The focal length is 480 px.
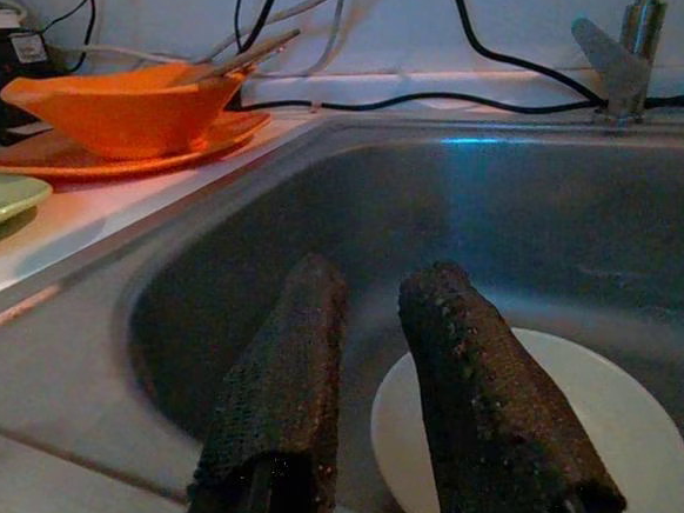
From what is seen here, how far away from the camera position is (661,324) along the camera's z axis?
390mm

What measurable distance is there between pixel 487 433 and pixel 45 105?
1.214 ft

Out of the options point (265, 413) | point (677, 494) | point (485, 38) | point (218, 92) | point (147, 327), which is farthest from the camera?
point (485, 38)

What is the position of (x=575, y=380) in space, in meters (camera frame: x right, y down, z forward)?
(0.155, 0.082, 0.309)

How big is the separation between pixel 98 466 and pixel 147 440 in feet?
0.041

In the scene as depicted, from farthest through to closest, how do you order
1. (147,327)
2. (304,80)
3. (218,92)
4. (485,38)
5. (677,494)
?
(304,80), (485,38), (218,92), (677,494), (147,327)

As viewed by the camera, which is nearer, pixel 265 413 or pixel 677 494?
pixel 265 413

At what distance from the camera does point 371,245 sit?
0.423 metres

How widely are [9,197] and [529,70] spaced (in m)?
0.419

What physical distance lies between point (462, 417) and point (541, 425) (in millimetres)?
12

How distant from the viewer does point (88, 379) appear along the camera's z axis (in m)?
0.148

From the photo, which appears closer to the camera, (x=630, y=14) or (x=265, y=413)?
(x=265, y=413)

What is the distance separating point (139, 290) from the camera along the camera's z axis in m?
0.206

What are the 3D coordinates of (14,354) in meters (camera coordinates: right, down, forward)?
(-0.112, 0.033, 0.160)

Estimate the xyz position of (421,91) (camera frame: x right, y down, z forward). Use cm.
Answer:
(8.3, -17.2, 48.1)

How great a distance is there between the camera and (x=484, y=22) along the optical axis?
435 mm

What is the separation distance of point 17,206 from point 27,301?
4.46 inches

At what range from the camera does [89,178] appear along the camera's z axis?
34.9 cm

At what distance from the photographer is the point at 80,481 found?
0.111 m

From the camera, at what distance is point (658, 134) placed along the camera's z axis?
357mm

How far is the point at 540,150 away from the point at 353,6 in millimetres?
245

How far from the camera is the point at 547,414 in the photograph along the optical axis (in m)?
0.061

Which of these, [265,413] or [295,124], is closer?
[265,413]
